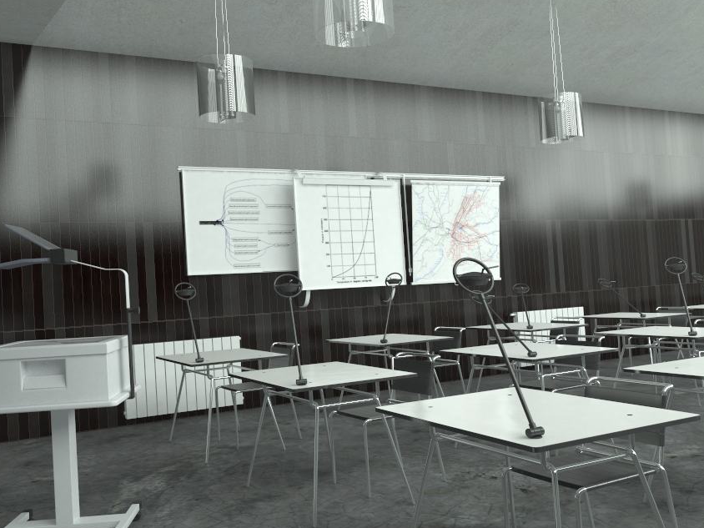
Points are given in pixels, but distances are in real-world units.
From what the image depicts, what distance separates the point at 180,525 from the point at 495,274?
5433 mm

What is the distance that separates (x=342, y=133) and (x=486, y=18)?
1.80 metres

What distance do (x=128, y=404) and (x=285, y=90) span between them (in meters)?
3.32

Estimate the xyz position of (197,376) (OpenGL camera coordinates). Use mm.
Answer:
(-1380, -1005, -6611)

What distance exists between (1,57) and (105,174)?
1.23 m

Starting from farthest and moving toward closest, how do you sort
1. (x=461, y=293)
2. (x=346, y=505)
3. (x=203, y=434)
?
(x=461, y=293) > (x=203, y=434) > (x=346, y=505)

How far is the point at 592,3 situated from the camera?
7.24 m

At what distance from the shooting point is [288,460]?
15.8 feet

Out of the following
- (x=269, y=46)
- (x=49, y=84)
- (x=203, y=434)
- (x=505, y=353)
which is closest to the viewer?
(x=505, y=353)

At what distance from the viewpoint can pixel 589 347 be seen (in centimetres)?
460

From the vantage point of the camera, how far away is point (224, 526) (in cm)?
357

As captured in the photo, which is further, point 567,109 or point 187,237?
point 187,237

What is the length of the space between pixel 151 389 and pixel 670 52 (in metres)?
6.77

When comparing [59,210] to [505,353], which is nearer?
[505,353]

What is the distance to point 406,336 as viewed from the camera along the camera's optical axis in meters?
6.25

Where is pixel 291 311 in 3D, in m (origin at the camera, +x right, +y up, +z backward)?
(-0.30, -0.24, -3.73)

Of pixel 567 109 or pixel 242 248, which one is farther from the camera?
pixel 242 248

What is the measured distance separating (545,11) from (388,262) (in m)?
2.90

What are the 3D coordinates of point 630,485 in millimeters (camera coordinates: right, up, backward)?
(1461, -1161, -3888)

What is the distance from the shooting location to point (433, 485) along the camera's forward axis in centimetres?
409

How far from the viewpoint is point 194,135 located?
682 cm

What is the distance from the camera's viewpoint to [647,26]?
7.83 m

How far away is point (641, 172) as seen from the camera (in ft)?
31.9
